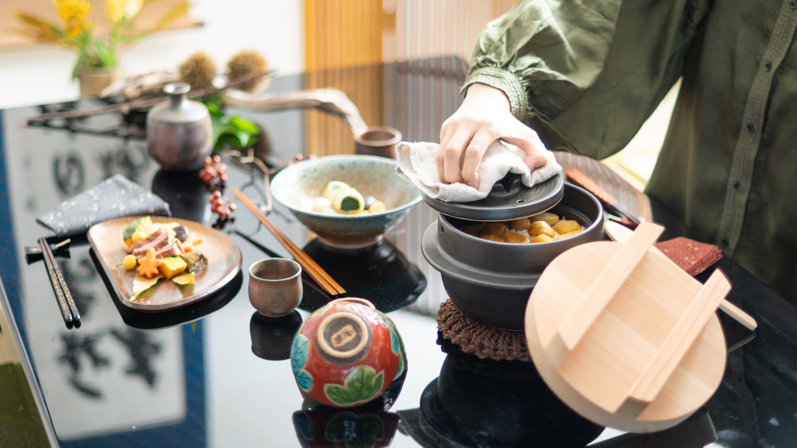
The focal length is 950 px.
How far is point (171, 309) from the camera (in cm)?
110.1
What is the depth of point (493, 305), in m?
0.97
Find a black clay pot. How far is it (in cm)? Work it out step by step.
Pixel: (503, 263)
Opposite edges: (444, 287), (604, 218)
Span in the image = √((604 - 444)² + (287 - 218)²) = 174 px
Physical span ≈ 17.6 cm
Distance = focal length · physical span / span in the image = 950 · 17.6 / 174 = 96.1 cm
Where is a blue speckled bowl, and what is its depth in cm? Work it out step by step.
Pixel: (358, 178)
Opposite edges: (271, 189), (417, 202)
Span in the image = √((417 - 271)² + (202 - 189)²) = 147 px
Physical span ≈ 20.5 cm
Distance = focal length · physical span / span in the image = 950 · 20.5 / 147 = 132.5 cm
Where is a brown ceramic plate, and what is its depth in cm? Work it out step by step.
Pixel: (164, 288)
Opposite edges: (97, 257), (237, 270)
Span in the image = √((237 - 97)² + (270 - 257)²) = 141 px
Physical span ≈ 17.3 cm
Distance = focal length · physical span / span in the image = 950 · 17.3 / 141 = 116.6 cm
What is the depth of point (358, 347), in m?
0.91
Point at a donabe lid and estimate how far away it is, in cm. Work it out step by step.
Pixel: (505, 201)
Opposite edges: (428, 206), (562, 191)
Span in the image = √((562 - 428)² + (206 - 191)²) = 135 px
Physical span ≈ 14.0 cm
Distance = focal length · physical span / span in the image = 950 · 14.0 / 135 = 98.5 cm
